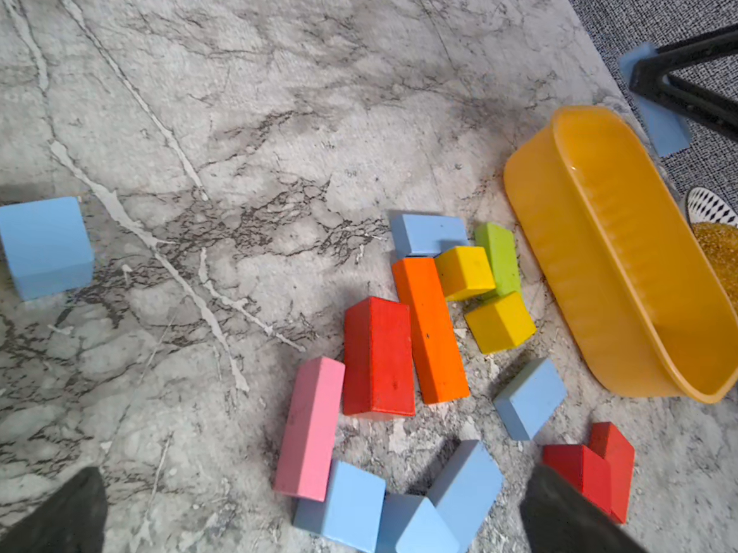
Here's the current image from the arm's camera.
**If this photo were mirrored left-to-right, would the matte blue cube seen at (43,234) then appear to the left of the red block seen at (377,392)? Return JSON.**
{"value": "no"}

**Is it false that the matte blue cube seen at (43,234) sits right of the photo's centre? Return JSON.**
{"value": "yes"}

